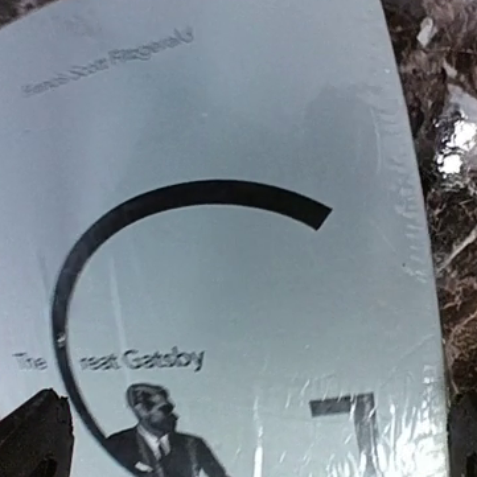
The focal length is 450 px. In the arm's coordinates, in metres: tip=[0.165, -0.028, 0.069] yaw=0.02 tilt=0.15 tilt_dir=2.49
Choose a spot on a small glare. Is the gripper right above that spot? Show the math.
Small glare: at (456, 132)
Spot straight below the gripper: (267, 378)
Offset right in the image ≈ 0.051 m
Offset up in the image ≈ 0.054 m
Image right, in the arm's axes = (cos(yaw), sin(yaw)) = (cos(0.02), sin(0.02)) = (1.000, 0.020)
Image up, in the arm's axes = (-sin(yaw), cos(yaw)) = (-0.020, 1.000)
Move = offset right × image right + offset up × image up = 0.051 × (1.000, 0.020) + 0.054 × (-0.020, 1.000) = (0.050, 0.055) m
Goal = tip + move = (0.165, -0.028) + (0.050, 0.055) = (0.215, 0.027) m
Distance to move = √(0.050² + 0.055²) = 0.074 m
Lined up (within 0.02 m)? 0.074 ≥ 0.02, so no
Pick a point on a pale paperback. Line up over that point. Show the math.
Pale paperback: at (206, 206)
Spot straight below the gripper: (267, 378)
Offset right in the image ≈ -0.015 m
Offset up in the image ≈ 0.042 m
Image right, in the arm's axes = (cos(yaw), sin(yaw)) = (cos(0.02), sin(0.02)) = (1.000, 0.020)
Image up, in the arm's axes = (-sin(yaw), cos(yaw)) = (-0.020, 1.000)
Move = offset right × image right + offset up × image up = -0.015 × (1.000, 0.020) + 0.042 × (-0.020, 1.000) = (-0.016, 0.042) m
Goal = tip + move = (0.165, -0.028) + (-0.016, 0.042) = (0.149, 0.014) m
Distance to move = √((-0.016)² + 0.042²) = 0.045 m
Lined up to begin with (within 0.02 m)? 0.045 ≥ 0.02, so no
